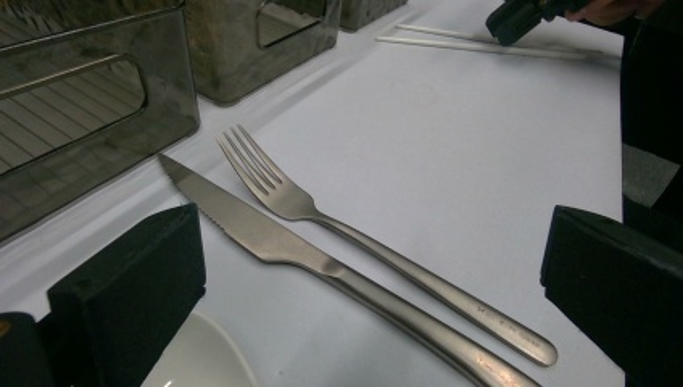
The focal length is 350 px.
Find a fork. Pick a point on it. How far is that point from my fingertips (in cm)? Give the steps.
Where the fingertips would meet: pixel (371, 216), depth ≈ 11.4 cm
Fork: pixel (281, 195), depth ≈ 19.8 cm
Forward = object depth - fingertip depth = 19.8 - 11.4 = 8.4 cm
Right of the fingertips ≈ -4.4 cm
Down from the fingertips ≈ -0.6 cm
Total distance = √(forward² + right² + down²) = √(8.4² + (-4.4)² + (-0.6)²) = 9.5 cm
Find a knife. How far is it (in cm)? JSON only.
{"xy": [266, 239], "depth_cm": 17.5}
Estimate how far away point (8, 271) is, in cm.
14.9
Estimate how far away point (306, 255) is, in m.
0.17
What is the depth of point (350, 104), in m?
0.27
